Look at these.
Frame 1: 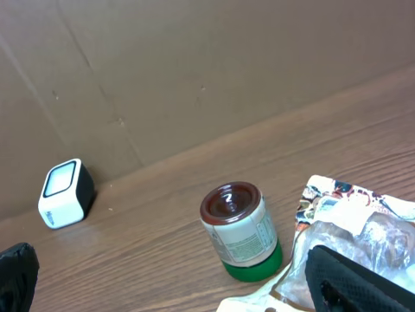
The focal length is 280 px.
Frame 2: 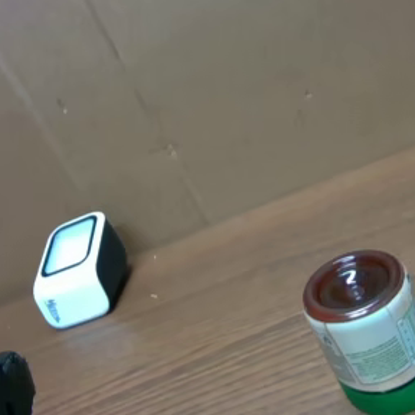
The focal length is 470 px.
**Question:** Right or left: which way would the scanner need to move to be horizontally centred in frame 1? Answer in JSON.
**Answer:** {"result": "right"}

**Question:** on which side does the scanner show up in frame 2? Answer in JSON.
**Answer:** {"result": "left"}

